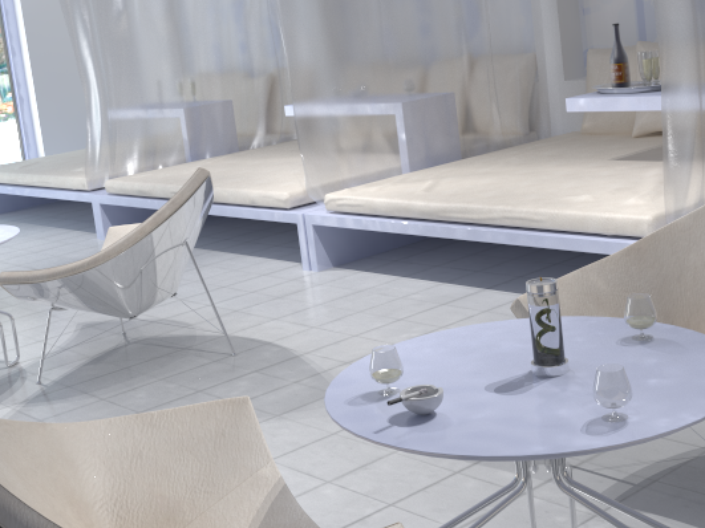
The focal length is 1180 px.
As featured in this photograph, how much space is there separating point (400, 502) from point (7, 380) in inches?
85.8

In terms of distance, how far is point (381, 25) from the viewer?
244 inches

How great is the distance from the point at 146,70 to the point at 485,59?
94.5 inches

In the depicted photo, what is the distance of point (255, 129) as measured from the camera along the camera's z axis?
845 centimetres

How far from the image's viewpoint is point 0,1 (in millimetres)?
10122

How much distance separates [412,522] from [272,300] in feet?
8.40

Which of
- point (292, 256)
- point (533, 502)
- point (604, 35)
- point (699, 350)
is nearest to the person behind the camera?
point (699, 350)

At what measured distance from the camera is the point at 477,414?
7.22 feet

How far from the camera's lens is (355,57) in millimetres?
6077

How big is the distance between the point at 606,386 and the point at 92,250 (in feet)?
18.7

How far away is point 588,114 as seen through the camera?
22.2ft

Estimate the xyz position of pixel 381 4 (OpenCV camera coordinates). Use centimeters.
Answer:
(16, -138, 617)

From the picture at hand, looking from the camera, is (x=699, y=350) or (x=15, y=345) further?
(x=15, y=345)

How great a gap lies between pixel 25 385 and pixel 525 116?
3576mm

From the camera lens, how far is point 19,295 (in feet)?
14.9

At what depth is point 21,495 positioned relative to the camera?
2.18 metres

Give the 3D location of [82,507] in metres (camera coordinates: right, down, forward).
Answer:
(-0.54, 0.49, 2.40)

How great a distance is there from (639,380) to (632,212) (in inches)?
90.7

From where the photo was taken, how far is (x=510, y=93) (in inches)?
271

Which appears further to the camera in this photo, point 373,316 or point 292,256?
point 292,256

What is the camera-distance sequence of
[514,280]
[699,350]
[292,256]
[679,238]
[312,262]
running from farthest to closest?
1. [292,256]
2. [312,262]
3. [514,280]
4. [679,238]
5. [699,350]

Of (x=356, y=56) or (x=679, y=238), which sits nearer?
(x=679, y=238)

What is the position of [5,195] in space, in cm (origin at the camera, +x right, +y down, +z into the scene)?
(-281, -55, 948)
